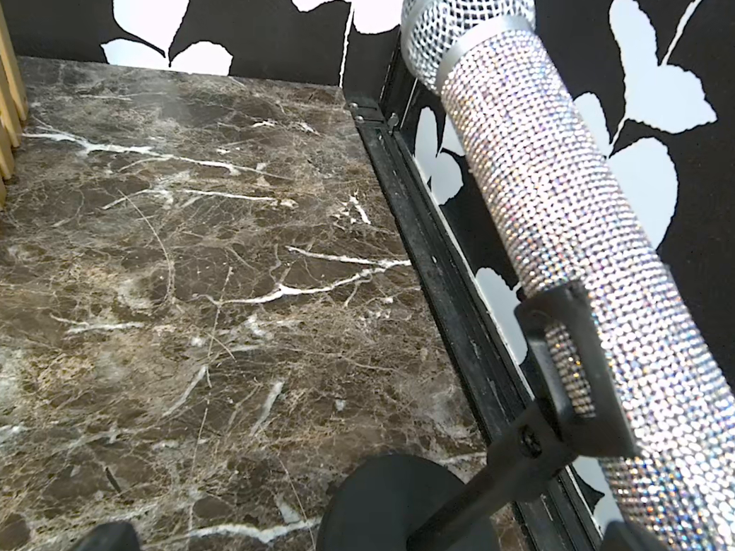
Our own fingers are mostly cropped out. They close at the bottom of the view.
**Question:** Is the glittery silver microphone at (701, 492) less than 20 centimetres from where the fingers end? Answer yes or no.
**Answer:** Yes

